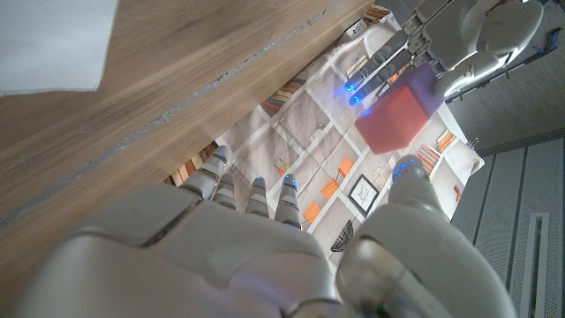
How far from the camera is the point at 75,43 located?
0.13m

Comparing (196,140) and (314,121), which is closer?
(196,140)

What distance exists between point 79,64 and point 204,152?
16.00 inches

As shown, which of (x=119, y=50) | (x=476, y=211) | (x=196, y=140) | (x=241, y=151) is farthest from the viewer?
(x=476, y=211)

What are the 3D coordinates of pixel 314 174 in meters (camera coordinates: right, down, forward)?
(0.093, 0.025, 0.639)

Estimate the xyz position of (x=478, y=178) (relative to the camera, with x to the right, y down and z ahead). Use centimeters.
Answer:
(158.5, 9.8, 163.2)

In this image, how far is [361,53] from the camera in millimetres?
792

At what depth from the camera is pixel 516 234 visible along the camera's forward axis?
1.22 m

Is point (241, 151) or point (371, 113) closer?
point (371, 113)

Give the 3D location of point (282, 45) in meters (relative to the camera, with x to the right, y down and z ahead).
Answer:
(-0.008, -0.228, 0.405)

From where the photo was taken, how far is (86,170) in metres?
0.24

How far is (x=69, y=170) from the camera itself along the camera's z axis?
0.711 ft

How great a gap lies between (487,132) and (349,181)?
1817 mm

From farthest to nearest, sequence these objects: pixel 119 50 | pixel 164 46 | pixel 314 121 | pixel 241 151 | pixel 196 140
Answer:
1. pixel 314 121
2. pixel 241 151
3. pixel 196 140
4. pixel 164 46
5. pixel 119 50

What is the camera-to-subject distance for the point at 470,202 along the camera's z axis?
1548mm

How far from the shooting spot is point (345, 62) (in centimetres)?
76.0

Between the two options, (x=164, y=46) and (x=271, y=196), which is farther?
(x=271, y=196)

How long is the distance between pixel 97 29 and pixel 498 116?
2.29 meters

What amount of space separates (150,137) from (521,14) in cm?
44.2

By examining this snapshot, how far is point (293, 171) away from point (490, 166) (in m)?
1.96

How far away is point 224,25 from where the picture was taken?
231 millimetres

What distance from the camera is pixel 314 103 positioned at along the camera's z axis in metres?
0.68

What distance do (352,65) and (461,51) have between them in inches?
23.37
